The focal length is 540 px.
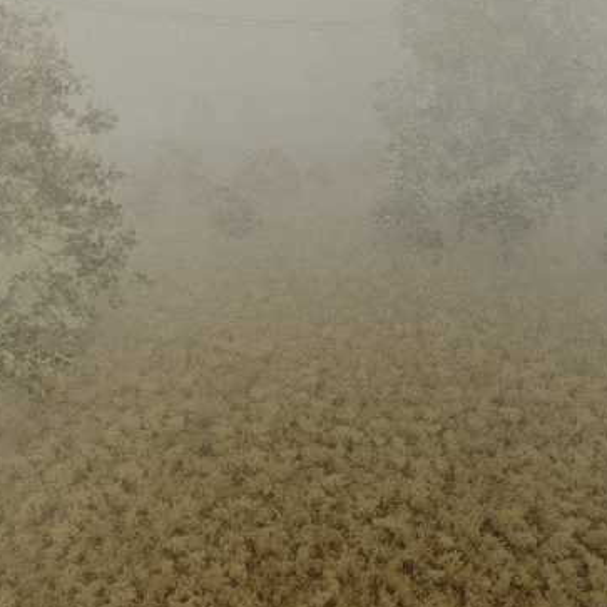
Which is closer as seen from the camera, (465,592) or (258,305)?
(465,592)

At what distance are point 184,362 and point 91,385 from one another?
321 centimetres

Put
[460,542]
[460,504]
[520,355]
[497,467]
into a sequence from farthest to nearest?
[520,355] > [497,467] > [460,504] > [460,542]

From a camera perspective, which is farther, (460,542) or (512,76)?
(512,76)

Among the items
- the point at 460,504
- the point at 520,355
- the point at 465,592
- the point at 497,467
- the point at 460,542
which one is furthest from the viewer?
the point at 520,355

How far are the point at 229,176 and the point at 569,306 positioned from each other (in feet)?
88.8

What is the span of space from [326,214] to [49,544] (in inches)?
987

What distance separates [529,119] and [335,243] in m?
11.6

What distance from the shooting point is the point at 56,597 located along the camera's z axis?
38.5 ft

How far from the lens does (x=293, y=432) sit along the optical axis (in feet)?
55.5

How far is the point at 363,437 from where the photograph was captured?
53.3 ft

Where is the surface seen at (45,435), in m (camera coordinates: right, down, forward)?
(-7.47, 3.88, 16.00)

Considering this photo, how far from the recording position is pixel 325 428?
672 inches

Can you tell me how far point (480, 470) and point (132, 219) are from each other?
2543 cm

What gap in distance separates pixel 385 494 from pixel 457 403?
493 centimetres

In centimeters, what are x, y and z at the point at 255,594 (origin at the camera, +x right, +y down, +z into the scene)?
(-105, 642, 1165)

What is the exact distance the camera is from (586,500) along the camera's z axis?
46.0ft

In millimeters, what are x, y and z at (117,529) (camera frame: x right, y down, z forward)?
(-4666, 5736, 13674)

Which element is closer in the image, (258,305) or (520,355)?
(520,355)

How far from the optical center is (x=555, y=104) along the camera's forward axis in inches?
942

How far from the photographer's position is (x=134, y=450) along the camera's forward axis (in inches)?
624
